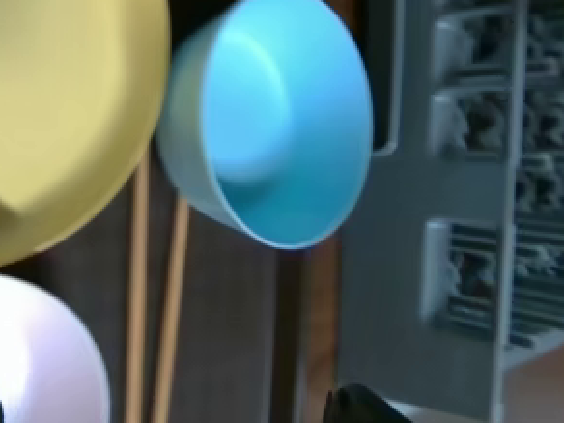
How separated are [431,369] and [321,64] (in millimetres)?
183

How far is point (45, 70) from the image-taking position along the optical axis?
0.251 m

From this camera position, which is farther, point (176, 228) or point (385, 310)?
point (385, 310)

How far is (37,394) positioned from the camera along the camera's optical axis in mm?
256

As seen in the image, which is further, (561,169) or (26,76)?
(561,169)

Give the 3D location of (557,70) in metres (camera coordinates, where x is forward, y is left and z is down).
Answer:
(0.553, -0.217, -0.115)

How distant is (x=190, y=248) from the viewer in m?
0.321

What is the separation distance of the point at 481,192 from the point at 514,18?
0.088 metres

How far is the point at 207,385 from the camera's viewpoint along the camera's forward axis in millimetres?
340

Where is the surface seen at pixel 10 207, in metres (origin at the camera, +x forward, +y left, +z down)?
(0.244, 0.112, -0.001)

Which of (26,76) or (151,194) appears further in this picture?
(151,194)

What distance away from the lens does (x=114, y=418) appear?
0.298 m

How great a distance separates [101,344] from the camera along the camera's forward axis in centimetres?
28.9

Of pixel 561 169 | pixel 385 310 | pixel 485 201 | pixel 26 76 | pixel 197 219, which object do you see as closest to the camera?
pixel 26 76

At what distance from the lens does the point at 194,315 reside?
1.076ft

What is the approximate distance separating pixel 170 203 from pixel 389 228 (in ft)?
0.467

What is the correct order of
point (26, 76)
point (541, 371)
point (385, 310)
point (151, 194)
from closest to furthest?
point (26, 76) < point (151, 194) < point (385, 310) < point (541, 371)

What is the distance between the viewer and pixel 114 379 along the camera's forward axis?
0.296m

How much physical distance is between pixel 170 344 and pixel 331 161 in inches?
4.98

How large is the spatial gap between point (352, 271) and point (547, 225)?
0.681ft

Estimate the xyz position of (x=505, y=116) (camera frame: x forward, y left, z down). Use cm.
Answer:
(34.3, -11.0, -4.8)

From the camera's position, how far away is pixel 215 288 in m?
0.337

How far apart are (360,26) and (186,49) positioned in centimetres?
16.4
